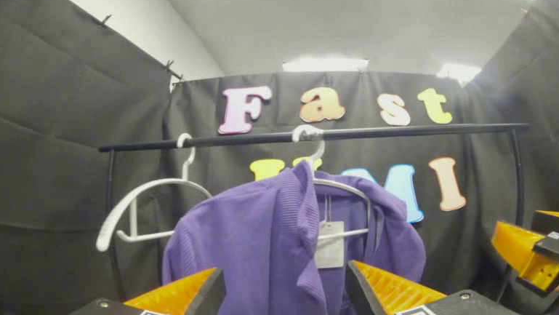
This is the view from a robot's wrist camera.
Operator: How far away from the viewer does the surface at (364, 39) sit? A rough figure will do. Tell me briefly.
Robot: I'd say 2.3 m.
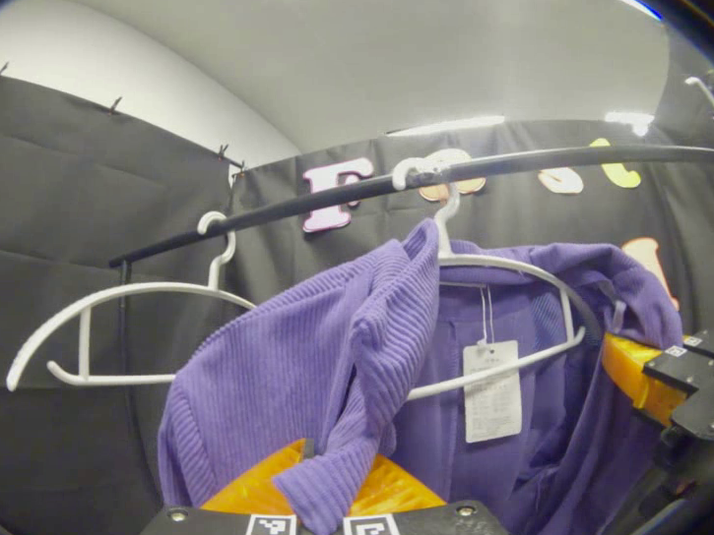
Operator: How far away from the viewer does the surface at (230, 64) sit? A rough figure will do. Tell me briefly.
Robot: I'd say 1.6 m.
